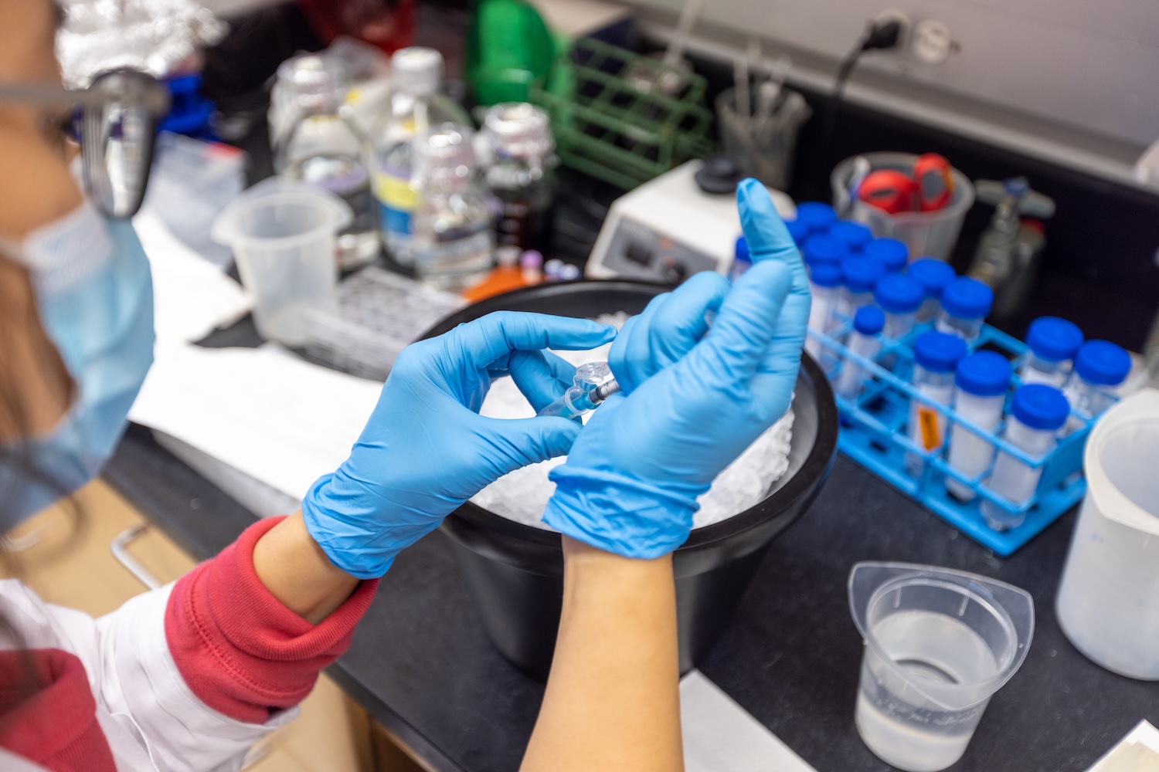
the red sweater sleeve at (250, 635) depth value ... 73.6 cm
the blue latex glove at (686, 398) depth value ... 62.7 cm
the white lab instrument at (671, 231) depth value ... 103.0 cm
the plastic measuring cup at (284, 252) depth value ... 101.9 cm
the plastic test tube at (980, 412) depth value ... 84.8 cm
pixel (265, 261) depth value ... 101.5 cm
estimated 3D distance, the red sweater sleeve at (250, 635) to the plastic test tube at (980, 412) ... 49.9 cm
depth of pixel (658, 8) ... 128.2 cm
